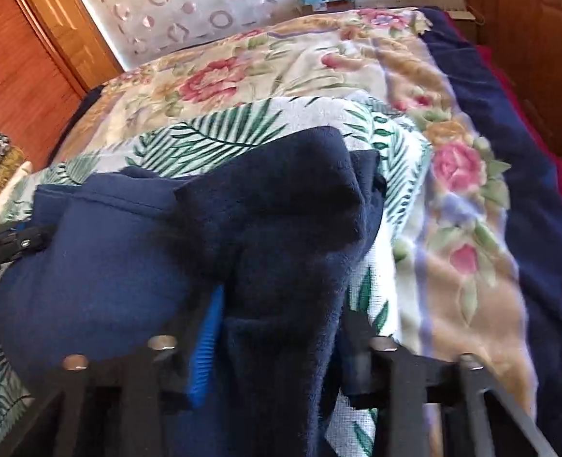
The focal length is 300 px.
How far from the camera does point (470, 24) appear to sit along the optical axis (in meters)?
1.146

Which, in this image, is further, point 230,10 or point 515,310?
point 230,10

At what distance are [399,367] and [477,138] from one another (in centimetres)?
59.6

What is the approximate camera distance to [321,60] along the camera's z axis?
778 millimetres

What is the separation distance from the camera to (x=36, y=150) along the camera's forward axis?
833 mm

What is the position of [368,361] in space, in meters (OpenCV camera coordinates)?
(0.025, 0.037, 0.076)

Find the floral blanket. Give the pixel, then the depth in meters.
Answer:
(458,182), 0.460 meters

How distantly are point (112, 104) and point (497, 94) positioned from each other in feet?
4.271

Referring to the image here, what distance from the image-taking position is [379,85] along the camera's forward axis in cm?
64.8

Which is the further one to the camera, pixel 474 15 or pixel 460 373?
pixel 474 15

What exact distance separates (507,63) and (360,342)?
1.625 m

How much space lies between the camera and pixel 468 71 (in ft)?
1.950

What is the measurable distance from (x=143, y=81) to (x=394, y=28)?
1002mm

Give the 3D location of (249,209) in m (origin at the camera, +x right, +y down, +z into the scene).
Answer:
(-0.013, -0.008, 0.127)

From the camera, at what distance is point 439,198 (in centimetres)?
45.9

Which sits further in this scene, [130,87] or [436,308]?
[130,87]

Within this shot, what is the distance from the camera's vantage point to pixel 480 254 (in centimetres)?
38.6

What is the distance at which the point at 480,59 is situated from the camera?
0.607 m
